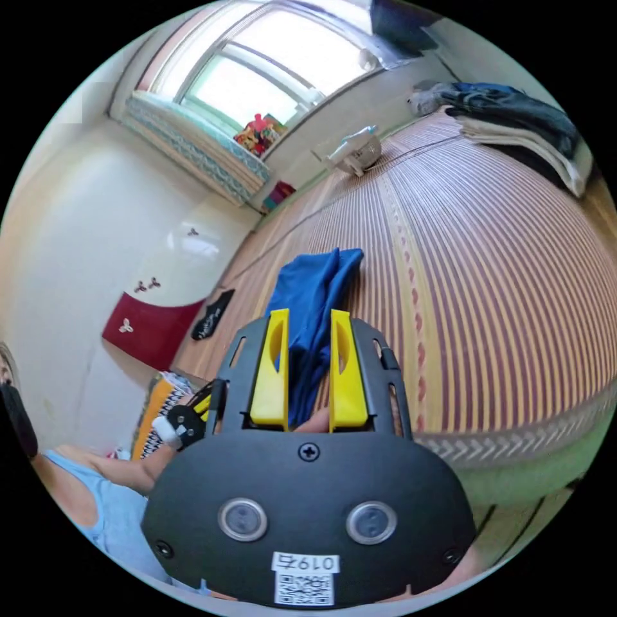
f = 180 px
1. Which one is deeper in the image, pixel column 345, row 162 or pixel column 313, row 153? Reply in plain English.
In terms of distance to the camera, between pixel column 313, row 153 and pixel column 345, row 162 the larger belongs to pixel column 313, row 153.
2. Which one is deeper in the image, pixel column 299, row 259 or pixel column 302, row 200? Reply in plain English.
In terms of distance to the camera, between pixel column 302, row 200 and pixel column 299, row 259 the larger belongs to pixel column 302, row 200.
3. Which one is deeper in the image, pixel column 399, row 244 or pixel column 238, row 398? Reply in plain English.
In terms of distance to the camera, between pixel column 238, row 398 and pixel column 399, row 244 the larger belongs to pixel column 399, row 244.
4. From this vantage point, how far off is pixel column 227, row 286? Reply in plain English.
The photo places pixel column 227, row 286 at a depth of 52.1 inches.
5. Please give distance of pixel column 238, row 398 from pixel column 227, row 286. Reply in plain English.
distance from pixel column 238, row 398 to pixel column 227, row 286 is roughly 55.7 inches
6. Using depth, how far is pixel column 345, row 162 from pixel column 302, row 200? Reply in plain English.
The Euclidean distance from pixel column 345, row 162 to pixel column 302, row 200 measures 21.6 inches.
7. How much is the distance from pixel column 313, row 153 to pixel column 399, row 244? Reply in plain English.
Pixel column 313, row 153 and pixel column 399, row 244 are 69.1 inches apart.
